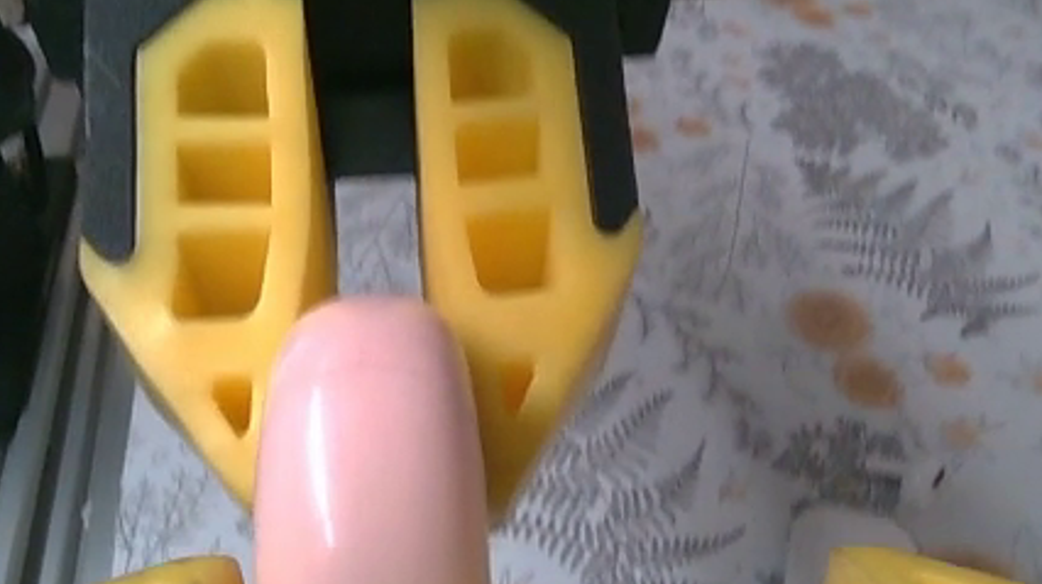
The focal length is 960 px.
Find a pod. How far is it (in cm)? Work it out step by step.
Pixel: (375, 541)
Opposite edges: (255, 562), (488, 556)
Apparent size = √((488 - 255)² + (562 - 556)²) = 233 px
Actual size ≈ 2.0 cm
Distance = focal length · actual size / apparent size = 960 · 2.0 / 233 = 8.2 cm
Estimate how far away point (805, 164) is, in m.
0.560
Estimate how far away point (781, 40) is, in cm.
68.1
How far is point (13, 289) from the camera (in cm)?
45.8
